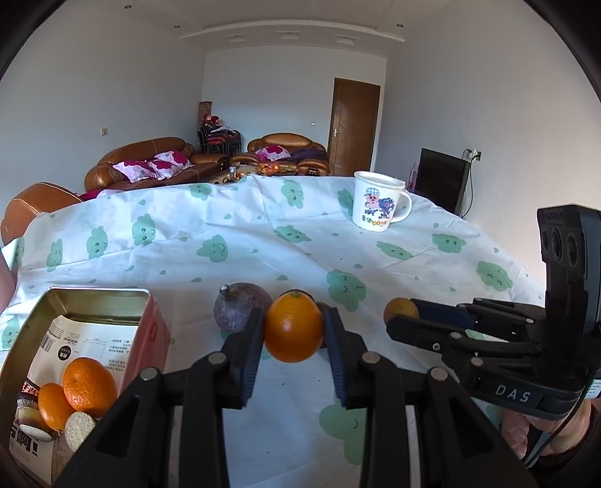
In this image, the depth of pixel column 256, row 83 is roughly 134.5 in.
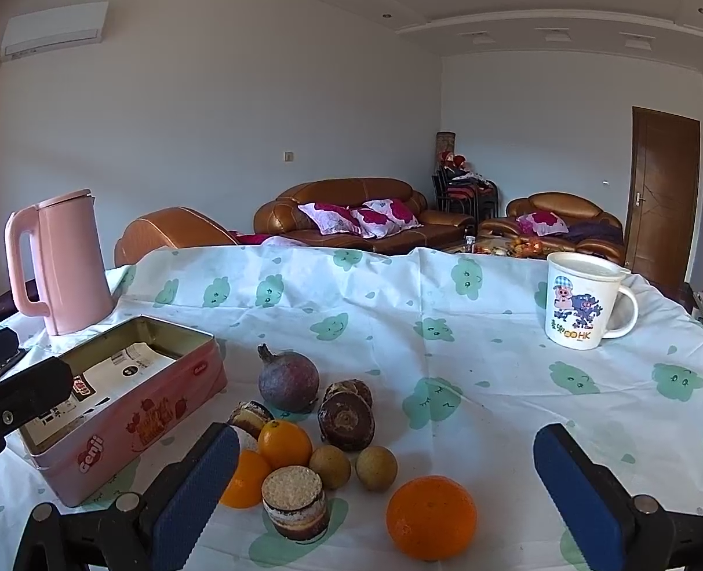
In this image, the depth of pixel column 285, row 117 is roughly 114.3 in.
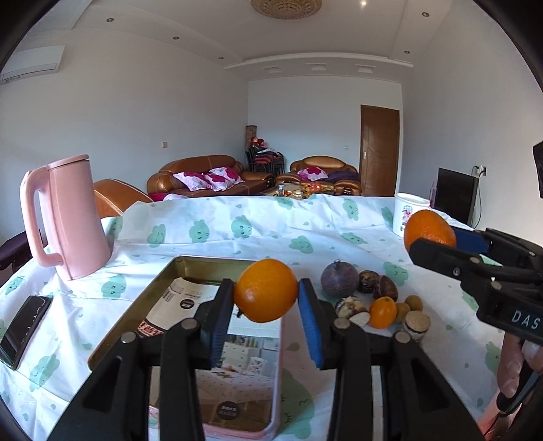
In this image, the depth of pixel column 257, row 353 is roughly 6.9 in.
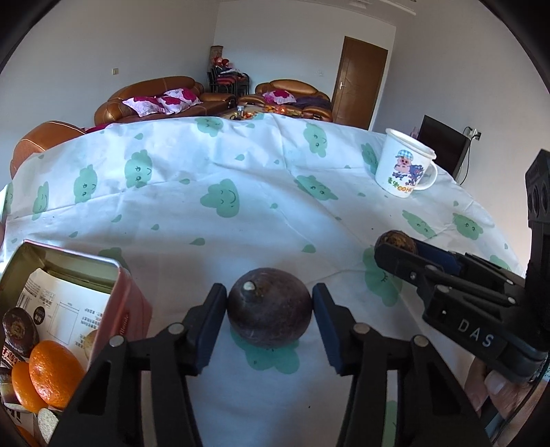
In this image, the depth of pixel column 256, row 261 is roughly 6.9 in.
